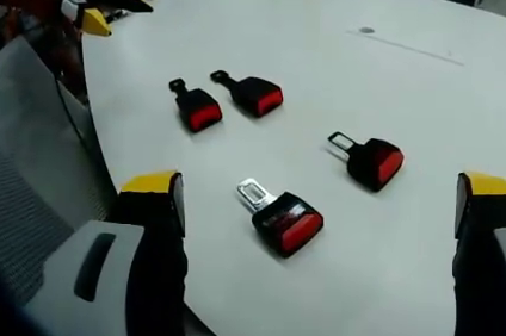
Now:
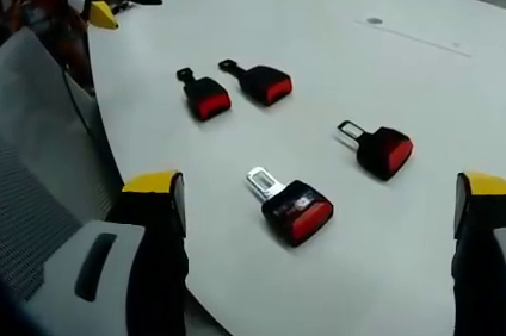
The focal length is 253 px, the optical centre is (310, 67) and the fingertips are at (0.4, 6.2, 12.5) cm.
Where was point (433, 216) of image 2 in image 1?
[427, 224]
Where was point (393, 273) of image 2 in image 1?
[385, 282]
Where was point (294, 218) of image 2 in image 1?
[284, 230]
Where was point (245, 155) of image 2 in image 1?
[236, 166]
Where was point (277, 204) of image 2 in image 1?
[267, 215]
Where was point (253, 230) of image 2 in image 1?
[244, 241]
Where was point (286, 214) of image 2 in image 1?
[276, 225]
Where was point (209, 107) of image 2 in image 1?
[200, 119]
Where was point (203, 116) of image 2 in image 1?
[195, 127]
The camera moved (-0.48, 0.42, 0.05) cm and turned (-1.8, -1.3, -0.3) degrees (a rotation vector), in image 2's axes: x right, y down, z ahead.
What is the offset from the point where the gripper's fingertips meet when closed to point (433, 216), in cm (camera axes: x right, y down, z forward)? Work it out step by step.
Same point in image 1: (427, 224)
Lens distortion: too large to triangulate
Depth ≈ 19.6 cm
Right of the camera ≈ 12.1 cm
Down from the camera ≈ 14.7 cm
From the fingertips = (right, down, depth) − fingertips = (12.1, 14.7, 19.6) − (0.4, 6.2, 12.5) = (11.7, 8.5, 7.1) cm
If I closed now, would that point be between the fingertips? no
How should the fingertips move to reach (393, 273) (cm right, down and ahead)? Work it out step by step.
Same point in image 1: (385, 282)
Lens distortion: too large to triangulate
Depth ≈ 15.1 cm
Right of the camera ≈ 6.9 cm
Down from the camera ≈ 17.3 cm
From the fingertips = (right, down, depth) − fingertips = (6.9, 17.3, 15.1) − (0.4, 6.2, 12.5) = (6.5, 11.1, 2.6) cm
If I closed now, would that point be between the fingertips? no
